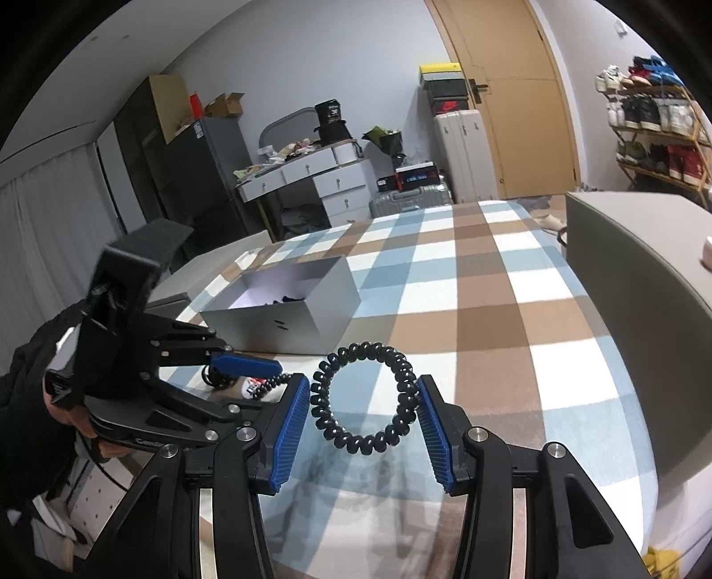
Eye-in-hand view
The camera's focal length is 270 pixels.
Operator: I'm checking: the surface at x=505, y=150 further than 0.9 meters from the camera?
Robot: yes
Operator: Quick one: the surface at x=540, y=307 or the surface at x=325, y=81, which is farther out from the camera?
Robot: the surface at x=325, y=81
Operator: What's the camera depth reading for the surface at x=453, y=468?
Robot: 0.06 meters
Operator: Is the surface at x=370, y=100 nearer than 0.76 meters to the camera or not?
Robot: no
